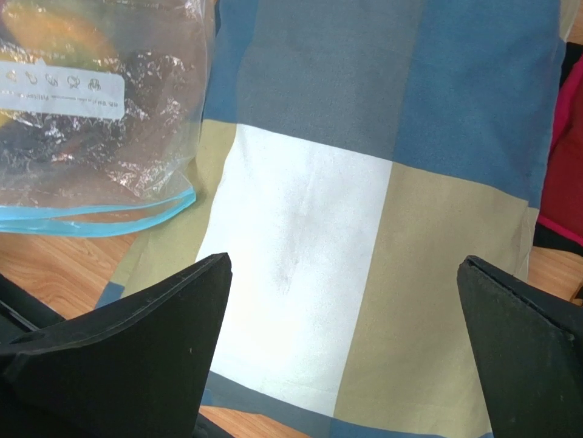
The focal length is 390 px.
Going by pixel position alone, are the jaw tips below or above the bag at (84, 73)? Below.
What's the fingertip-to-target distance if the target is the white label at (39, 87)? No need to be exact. 34 centimeters.
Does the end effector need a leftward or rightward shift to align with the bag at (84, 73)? Left.
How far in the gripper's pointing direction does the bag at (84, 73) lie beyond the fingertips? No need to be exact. 22 centimeters.
